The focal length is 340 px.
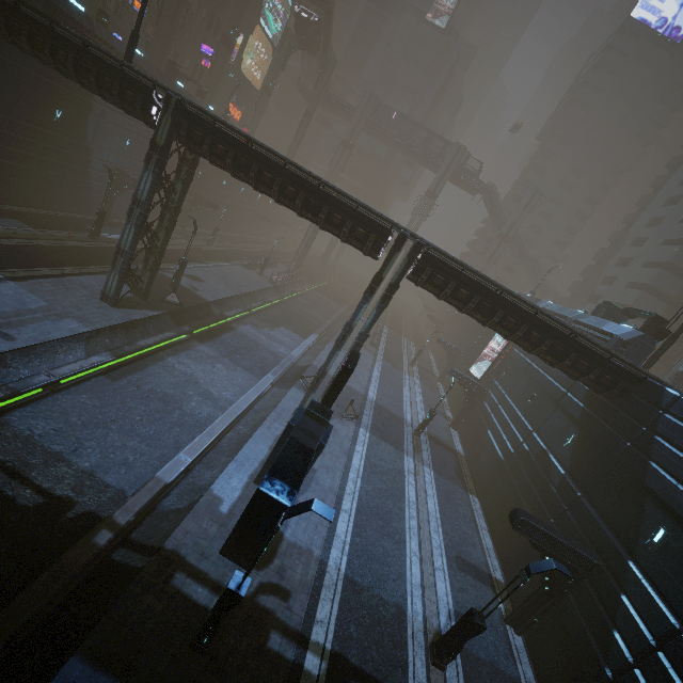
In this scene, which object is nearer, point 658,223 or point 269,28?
point 658,223

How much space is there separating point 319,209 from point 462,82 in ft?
276

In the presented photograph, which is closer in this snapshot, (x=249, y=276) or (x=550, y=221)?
(x=249, y=276)

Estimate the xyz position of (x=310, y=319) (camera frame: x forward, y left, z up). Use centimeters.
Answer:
(4228, 390, 271)

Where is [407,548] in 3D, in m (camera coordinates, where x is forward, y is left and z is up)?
(15.84, -3.04, -9.58)

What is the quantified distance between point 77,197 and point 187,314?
15.8 metres

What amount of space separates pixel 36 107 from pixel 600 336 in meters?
40.3

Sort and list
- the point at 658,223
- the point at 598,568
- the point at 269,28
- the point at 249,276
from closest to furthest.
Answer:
1. the point at 598,568
2. the point at 249,276
3. the point at 658,223
4. the point at 269,28

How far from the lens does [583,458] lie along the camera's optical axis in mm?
17172

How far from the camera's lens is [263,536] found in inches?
388

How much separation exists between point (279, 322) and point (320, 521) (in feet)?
78.6

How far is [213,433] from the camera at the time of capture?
53.5 feet

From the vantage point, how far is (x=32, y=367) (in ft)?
48.4

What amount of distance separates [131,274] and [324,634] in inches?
804

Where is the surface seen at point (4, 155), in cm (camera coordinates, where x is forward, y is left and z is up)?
(2300, 2268, 1254)

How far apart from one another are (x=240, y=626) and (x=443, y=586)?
934cm

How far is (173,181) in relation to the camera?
20.6m

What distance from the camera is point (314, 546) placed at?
13344 mm

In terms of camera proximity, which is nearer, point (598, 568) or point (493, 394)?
point (598, 568)

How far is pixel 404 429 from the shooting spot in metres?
26.6

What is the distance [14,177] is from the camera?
961 inches

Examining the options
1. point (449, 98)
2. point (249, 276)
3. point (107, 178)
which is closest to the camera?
point (107, 178)

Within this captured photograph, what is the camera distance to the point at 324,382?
26469mm
